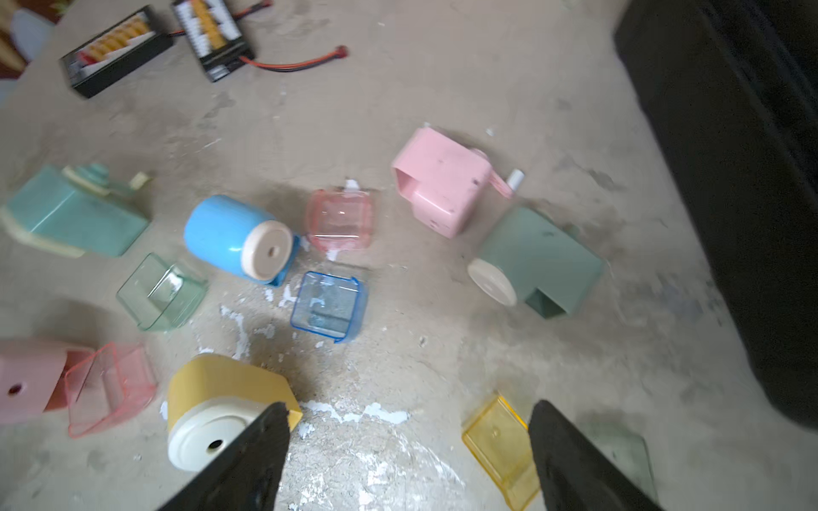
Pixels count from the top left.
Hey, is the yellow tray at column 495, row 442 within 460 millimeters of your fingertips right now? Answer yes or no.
Yes

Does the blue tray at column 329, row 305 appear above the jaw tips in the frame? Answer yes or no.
Yes

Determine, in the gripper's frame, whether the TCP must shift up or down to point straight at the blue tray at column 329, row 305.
Down

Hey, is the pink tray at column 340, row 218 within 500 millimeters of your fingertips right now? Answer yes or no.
Yes

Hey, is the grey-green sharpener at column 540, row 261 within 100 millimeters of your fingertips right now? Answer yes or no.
No

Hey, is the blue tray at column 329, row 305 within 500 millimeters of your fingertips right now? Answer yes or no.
Yes

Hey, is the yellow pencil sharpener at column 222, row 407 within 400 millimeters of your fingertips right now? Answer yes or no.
Yes

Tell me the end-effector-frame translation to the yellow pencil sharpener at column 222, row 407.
121 millimeters to the left, 77 millimeters down, 62 millimeters forward

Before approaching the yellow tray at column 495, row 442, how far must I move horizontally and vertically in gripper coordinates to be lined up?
73 millimeters to the right, 152 millimeters down

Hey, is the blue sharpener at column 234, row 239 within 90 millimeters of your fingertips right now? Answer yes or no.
No

